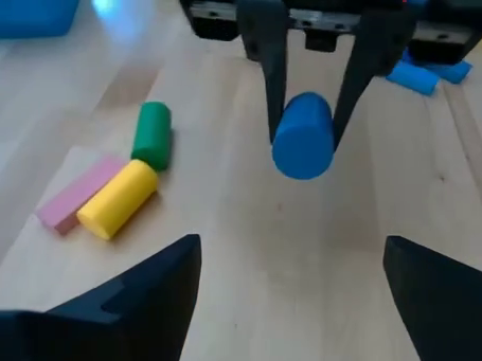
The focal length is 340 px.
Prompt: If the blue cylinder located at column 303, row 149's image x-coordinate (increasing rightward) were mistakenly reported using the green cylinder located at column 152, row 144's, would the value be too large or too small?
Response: too small

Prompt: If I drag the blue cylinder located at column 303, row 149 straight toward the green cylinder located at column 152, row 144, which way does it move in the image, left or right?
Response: left

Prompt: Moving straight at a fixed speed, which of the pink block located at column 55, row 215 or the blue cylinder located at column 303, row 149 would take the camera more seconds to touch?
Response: the pink block

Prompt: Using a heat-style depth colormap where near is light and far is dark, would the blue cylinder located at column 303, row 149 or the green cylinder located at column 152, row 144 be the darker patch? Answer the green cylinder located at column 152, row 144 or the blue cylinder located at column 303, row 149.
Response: the green cylinder

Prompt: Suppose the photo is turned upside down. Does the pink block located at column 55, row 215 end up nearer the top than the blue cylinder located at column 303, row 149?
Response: yes

